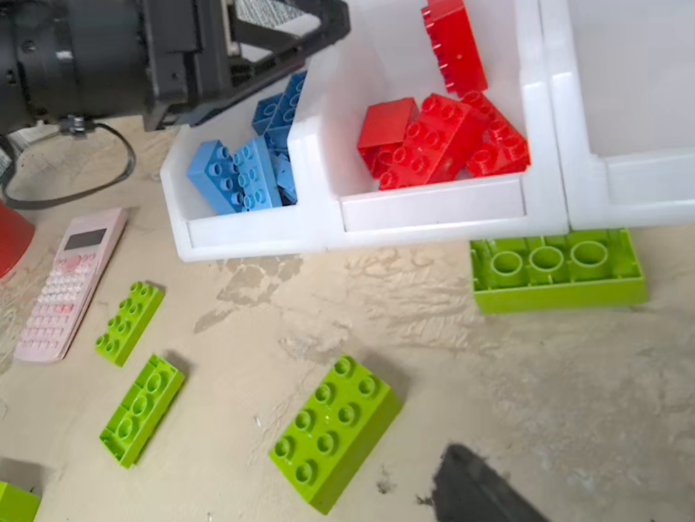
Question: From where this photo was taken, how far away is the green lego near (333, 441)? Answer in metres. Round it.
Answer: Roughly 0.25 m

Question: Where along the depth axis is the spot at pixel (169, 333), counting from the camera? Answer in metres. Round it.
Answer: Roughly 0.35 m

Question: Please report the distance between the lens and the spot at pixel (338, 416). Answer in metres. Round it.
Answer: Roughly 0.25 m

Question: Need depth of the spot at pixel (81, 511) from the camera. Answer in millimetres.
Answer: Roughly 297 mm

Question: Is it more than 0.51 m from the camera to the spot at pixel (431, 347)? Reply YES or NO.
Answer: NO

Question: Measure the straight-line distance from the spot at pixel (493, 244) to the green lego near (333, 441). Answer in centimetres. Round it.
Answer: Roughly 12 cm

